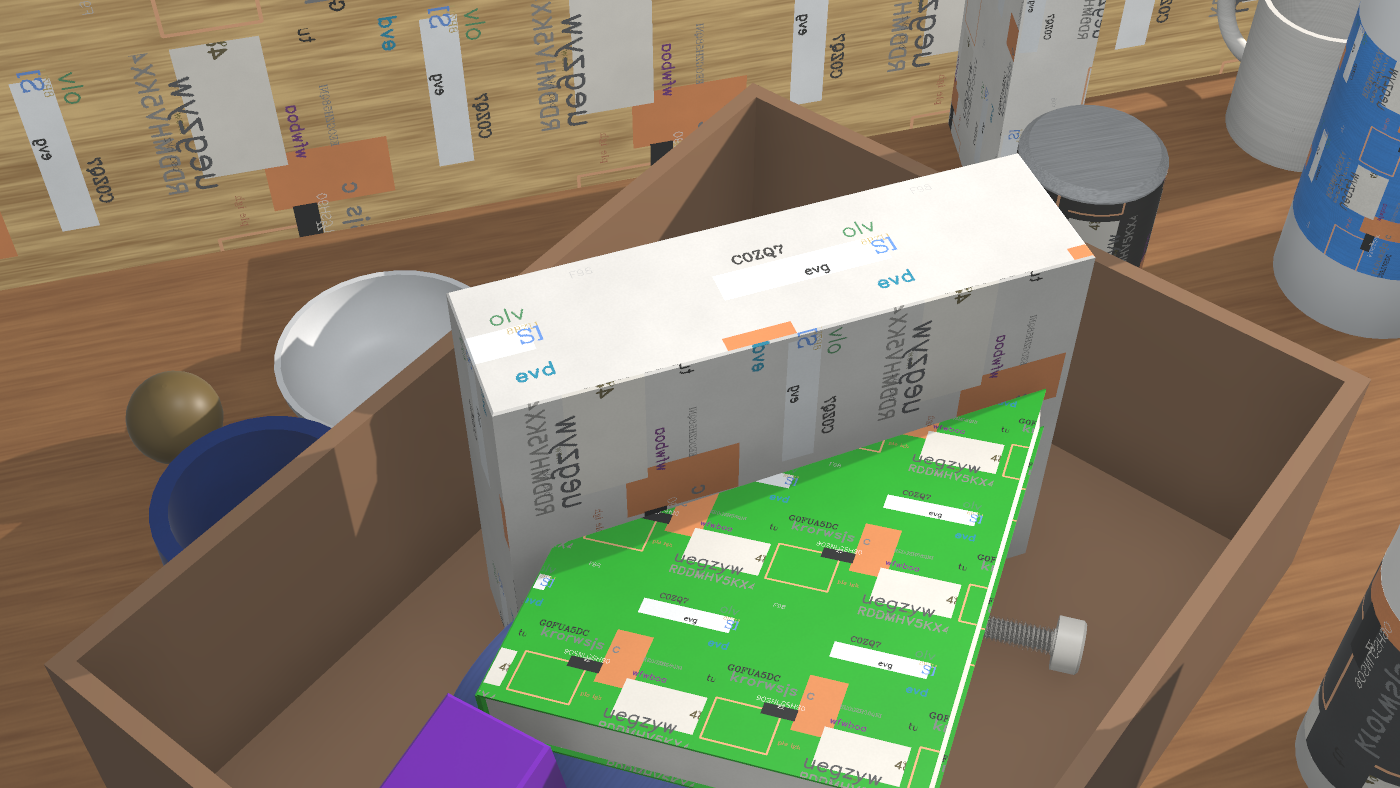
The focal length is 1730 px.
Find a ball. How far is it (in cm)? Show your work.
Pixel: (172, 414)
Endpoints: (132, 439), (210, 385)
Apparent size = √((210 - 132)² + (439 - 385)²) = 95 px
Actual size ≈ 4.1 cm
Distance from the camera = focal length · actual size / apparent size = 1730 · 4.1 / 95 = 74.7 cm
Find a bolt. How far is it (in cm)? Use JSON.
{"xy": [1056, 640], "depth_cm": 70.4}
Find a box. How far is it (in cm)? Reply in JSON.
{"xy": [759, 353], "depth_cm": 59.9}
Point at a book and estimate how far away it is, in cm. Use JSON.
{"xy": [780, 618], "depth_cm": 60.4}
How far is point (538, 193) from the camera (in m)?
1.24
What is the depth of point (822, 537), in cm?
62.9
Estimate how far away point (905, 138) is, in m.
0.95
